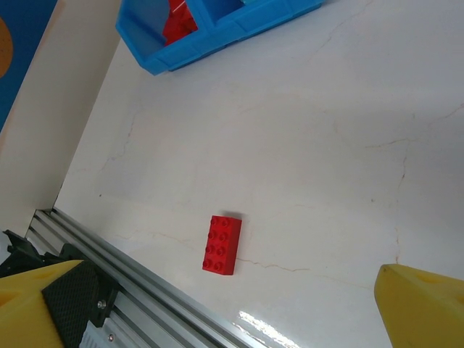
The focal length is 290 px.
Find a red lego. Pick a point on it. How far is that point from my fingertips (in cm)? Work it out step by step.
Where the fingertips would meet: pixel (234, 275), depth ≈ 9.4 cm
Red lego: pixel (225, 228), depth ≈ 32.8 cm
Forward = object depth - fingertip depth = 32.8 - 9.4 = 23.4 cm
Right of the fingertips ≈ -0.8 cm
Down from the fingertips ≈ 2.9 cm
Straight-line distance = √(forward² + right² + down²) = √(23.4² + (-0.8)² + 2.9²) = 23.6 cm
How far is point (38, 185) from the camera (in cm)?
69.0
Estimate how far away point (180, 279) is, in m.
0.37
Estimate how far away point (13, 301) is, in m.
0.07
